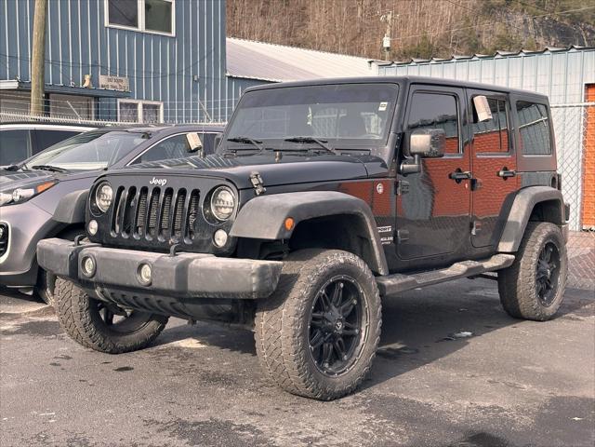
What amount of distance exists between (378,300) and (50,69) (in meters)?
13.6

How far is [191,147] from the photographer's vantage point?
20.4ft

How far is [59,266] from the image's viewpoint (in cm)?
489

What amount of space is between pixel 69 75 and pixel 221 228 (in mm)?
13766

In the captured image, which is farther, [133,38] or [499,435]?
[133,38]

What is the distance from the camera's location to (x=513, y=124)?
6.79 meters

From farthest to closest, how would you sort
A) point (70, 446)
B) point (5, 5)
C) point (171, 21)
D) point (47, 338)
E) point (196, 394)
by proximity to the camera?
point (171, 21) → point (5, 5) → point (47, 338) → point (196, 394) → point (70, 446)

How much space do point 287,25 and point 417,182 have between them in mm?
56003

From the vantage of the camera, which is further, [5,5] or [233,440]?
[5,5]

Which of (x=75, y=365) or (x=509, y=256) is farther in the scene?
(x=509, y=256)

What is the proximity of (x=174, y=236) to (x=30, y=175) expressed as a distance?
10.4 ft

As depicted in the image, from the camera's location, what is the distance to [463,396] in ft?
15.8

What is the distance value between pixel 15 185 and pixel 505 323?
452 centimetres

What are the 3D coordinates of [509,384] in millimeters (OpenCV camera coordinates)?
(1397, 1060, 5105)

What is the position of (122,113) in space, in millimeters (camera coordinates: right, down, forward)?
(-4156, -2613, 18328)

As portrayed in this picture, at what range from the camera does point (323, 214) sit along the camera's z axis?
454cm

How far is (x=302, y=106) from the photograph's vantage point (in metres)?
5.82

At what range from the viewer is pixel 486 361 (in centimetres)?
563

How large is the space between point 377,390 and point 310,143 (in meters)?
1.80

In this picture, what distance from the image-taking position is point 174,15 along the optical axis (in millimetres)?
19312

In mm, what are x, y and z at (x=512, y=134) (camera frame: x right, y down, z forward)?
(1880, -776, 6750)

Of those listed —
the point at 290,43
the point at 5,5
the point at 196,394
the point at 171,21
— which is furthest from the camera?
the point at 290,43

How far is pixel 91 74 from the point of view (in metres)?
17.4
